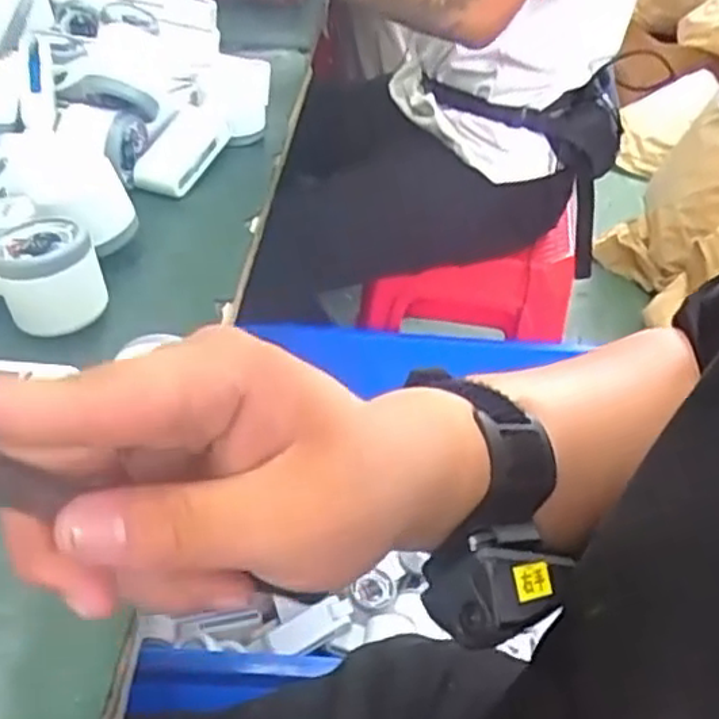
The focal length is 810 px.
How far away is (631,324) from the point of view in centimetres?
200.5

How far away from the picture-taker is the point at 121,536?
0.21 m

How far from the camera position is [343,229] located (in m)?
1.20

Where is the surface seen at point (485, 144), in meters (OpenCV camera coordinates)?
(0.165, -0.282, 1.091)

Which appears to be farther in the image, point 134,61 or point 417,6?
point 417,6

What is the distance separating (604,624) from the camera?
0.906 ft

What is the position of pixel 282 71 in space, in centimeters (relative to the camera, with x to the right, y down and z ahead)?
(-8.3, -31.0, 89.0)

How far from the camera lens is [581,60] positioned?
1.02m

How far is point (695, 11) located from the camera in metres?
2.58

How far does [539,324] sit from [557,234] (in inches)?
5.18

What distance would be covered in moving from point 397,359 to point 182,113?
522mm

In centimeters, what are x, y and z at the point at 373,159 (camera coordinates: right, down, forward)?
(1.8, -27.1, 112.0)

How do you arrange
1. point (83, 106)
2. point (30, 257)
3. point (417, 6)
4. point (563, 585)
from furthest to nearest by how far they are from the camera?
point (417, 6)
point (83, 106)
point (30, 257)
point (563, 585)

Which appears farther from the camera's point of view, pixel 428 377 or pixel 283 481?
pixel 428 377

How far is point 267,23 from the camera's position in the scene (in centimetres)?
99.7

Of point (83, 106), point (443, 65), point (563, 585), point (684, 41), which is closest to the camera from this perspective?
point (563, 585)

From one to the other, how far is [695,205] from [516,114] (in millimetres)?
914

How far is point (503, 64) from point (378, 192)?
0.25 meters

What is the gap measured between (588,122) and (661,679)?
0.95 m

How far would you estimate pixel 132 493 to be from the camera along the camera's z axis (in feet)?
0.71

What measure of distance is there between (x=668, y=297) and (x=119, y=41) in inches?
56.49

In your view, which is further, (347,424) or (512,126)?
(512,126)

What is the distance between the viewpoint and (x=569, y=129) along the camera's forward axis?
3.523 feet
